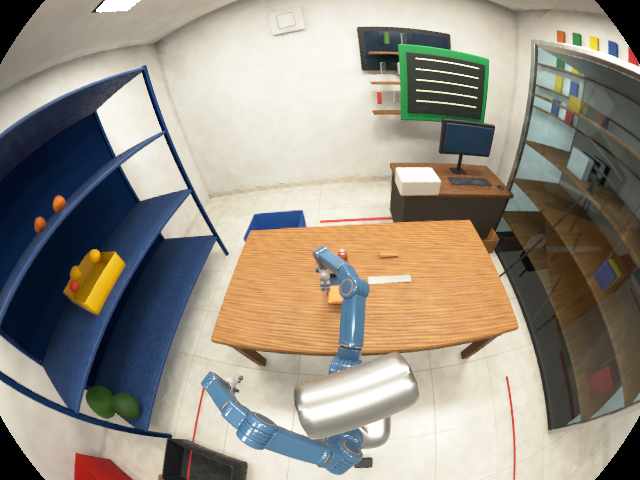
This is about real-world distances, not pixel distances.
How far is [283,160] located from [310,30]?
7.458 feet

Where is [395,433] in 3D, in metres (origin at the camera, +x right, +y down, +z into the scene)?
(0.608, 1.558, 1.211)

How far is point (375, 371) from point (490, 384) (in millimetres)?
2073

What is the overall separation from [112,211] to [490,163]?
6.21m

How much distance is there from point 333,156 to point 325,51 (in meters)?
1.78

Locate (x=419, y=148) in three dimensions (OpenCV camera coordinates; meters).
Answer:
(1.708, -1.571, 3.290)

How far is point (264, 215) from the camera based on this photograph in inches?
114.69

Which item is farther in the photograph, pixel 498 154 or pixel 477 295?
pixel 498 154

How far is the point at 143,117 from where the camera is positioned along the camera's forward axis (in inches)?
89.00

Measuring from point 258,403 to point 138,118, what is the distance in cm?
402.8

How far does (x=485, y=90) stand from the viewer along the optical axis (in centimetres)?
171.1

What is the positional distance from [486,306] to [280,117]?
3585 mm

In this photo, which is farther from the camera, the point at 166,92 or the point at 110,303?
the point at 166,92

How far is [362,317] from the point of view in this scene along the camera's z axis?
0.80 m

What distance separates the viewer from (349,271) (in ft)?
2.92

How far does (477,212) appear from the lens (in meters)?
2.15

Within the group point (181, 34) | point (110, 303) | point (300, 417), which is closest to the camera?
point (300, 417)

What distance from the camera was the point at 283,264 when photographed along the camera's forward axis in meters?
1.66

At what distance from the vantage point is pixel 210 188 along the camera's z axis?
4.17 m

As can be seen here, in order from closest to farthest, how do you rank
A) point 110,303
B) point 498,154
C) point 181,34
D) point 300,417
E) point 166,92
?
1. point 300,417
2. point 110,303
3. point 181,34
4. point 166,92
5. point 498,154

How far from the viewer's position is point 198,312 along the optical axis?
7.575 ft

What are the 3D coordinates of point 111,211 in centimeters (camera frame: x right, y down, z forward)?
(-263.8, -36.1, 187.9)
